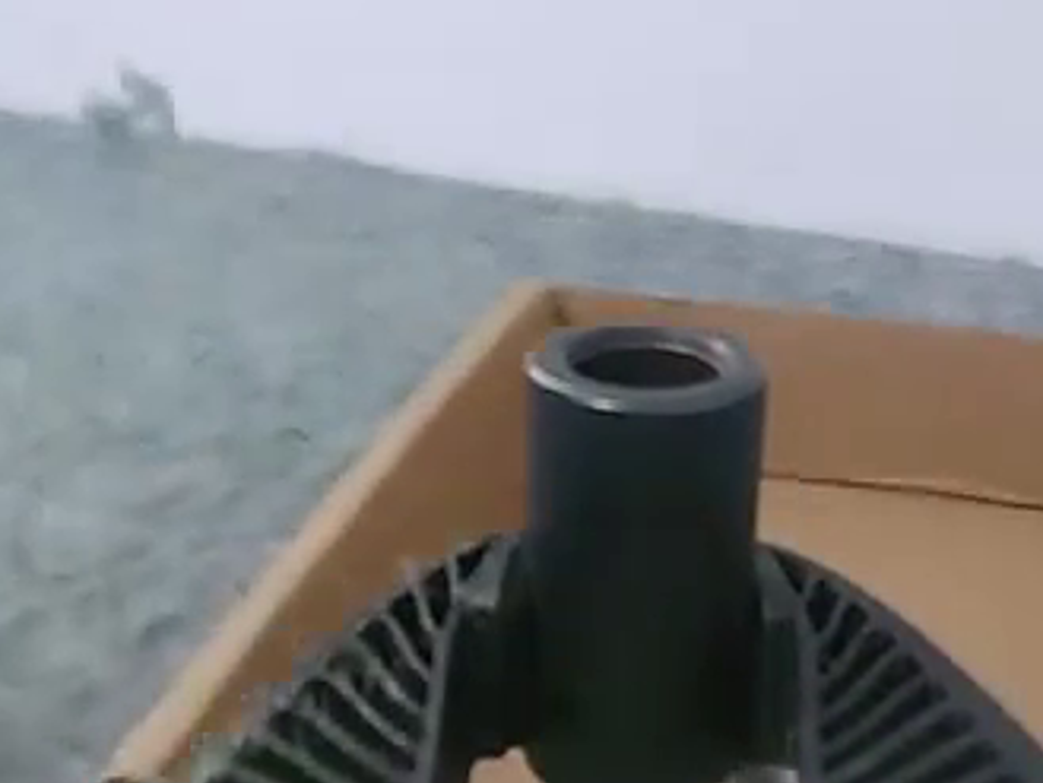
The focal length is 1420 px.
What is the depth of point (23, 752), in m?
0.235
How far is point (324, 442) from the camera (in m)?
0.324
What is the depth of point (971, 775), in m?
0.092
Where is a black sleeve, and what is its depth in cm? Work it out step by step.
Position in the image: (645, 550)
Endpoints: (518, 569), (756, 569)
Apparent size = 756 - 518 = 238 px
Actual size ≈ 1.9 cm
Depth = focal length · actual size / apparent size = 1420 · 1.9 / 238 = 11.3 cm
